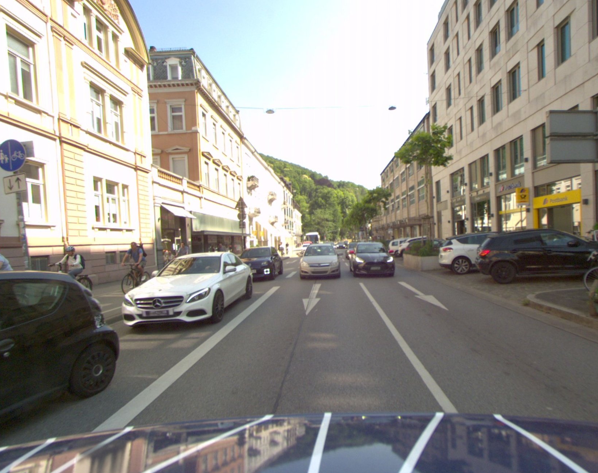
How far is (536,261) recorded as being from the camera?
30.2ft

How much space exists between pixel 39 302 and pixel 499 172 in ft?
94.1

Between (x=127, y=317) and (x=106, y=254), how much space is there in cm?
1131

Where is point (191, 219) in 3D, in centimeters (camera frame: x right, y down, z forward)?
(-767, -118, 2500)

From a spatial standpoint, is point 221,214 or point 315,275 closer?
point 315,275

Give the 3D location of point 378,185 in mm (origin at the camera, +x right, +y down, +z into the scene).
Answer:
(8450, -5250, 34089)

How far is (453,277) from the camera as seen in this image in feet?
42.2

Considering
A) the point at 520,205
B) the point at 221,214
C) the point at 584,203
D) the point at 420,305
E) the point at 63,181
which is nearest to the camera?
the point at 420,305

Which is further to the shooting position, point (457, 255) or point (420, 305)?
point (457, 255)

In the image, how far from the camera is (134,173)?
61.3 ft

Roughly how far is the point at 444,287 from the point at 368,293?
287 cm

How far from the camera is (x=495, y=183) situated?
2502 centimetres

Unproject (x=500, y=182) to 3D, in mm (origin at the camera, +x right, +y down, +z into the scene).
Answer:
(15573, -4132, 24265)

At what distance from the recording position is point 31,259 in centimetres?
1223

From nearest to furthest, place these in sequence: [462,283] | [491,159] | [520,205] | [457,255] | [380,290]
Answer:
[380,290] < [462,283] < [457,255] < [520,205] < [491,159]

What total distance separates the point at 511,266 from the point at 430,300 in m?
3.38

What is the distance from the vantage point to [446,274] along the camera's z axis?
1411 centimetres

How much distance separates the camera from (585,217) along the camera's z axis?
15.8m

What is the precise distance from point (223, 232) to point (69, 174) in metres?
17.9

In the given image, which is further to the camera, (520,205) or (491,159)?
(491,159)

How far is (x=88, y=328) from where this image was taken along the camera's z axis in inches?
152

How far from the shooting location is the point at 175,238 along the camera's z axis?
23340 mm

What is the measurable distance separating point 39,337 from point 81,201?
13188 mm
